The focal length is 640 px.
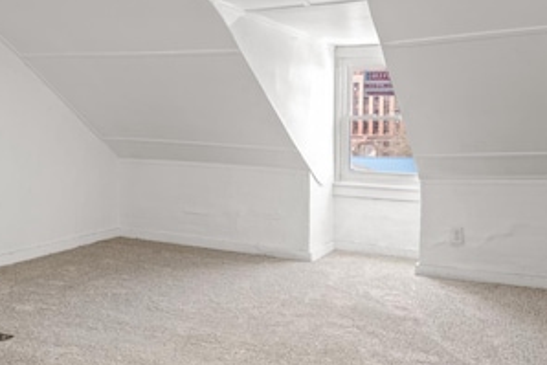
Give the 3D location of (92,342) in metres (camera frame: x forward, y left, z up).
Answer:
(3.37, 0.96, -0.84)

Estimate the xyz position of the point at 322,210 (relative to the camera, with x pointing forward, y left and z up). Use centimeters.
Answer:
(568, -40, -23)

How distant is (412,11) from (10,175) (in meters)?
3.22

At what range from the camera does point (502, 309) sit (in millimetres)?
4345

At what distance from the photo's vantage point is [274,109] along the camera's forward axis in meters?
4.76

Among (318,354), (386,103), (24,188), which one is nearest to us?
(318,354)

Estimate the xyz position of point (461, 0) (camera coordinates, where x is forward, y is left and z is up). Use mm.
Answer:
(3428, -967, 955)

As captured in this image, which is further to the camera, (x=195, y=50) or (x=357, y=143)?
(x=357, y=143)

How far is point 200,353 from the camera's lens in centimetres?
332

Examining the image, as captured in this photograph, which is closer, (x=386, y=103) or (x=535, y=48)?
(x=535, y=48)

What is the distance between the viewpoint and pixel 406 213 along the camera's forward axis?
5.67 m

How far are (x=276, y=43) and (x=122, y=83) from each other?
1270 mm

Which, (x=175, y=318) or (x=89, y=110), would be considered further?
(x=89, y=110)

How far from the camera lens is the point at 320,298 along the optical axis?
4420 millimetres

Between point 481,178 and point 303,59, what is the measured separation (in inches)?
63.3

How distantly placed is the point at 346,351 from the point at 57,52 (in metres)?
2.99

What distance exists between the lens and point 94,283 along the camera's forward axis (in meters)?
4.48

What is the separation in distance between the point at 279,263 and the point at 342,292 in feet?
2.84

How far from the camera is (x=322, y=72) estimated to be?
5.62 meters

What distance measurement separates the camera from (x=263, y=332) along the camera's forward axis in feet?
12.1

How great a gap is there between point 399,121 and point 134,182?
8.22ft

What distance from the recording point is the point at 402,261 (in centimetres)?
558

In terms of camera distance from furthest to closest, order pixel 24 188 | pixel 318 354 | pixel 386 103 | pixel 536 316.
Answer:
pixel 386 103 → pixel 24 188 → pixel 536 316 → pixel 318 354
